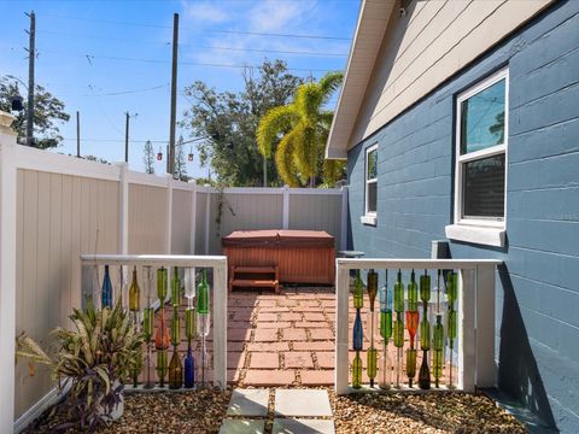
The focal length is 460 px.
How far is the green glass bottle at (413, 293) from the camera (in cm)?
303.3
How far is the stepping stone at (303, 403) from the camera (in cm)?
288.5
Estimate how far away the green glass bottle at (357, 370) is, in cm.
301.6
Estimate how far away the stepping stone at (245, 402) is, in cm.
287.9
